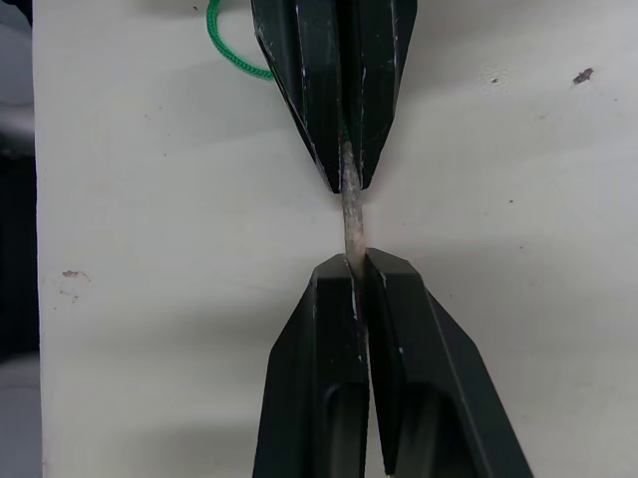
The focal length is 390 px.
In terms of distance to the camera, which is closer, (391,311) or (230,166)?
(391,311)

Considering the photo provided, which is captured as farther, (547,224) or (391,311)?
(547,224)

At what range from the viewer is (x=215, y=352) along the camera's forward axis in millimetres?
101

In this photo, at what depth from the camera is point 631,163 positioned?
10.6cm

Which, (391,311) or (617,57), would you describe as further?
(617,57)

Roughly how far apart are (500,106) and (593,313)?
0.061 meters

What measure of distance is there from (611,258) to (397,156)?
0.062m

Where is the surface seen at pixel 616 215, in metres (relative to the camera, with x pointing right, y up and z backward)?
(0.080, 0.005, -0.103)

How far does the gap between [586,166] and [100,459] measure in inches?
5.87

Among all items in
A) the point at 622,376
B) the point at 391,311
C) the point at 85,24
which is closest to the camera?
the point at 391,311

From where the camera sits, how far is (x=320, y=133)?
0.083 m

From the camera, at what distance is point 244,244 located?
0.347 ft

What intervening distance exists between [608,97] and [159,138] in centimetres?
13.0

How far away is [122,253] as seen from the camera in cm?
10.7

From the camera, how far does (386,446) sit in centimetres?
6.7

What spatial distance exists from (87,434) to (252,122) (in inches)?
3.68

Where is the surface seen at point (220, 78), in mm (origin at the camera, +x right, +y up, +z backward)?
(-29, 47, -116)

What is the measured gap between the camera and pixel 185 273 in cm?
10.5

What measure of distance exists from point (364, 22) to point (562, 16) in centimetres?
7.9

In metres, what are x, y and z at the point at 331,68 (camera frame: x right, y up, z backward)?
(0.003, 0.033, -0.077)

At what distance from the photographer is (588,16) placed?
0.378 ft

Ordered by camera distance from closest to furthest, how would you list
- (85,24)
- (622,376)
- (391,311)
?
(391,311) → (622,376) → (85,24)

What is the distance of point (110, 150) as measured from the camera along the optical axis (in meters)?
0.114
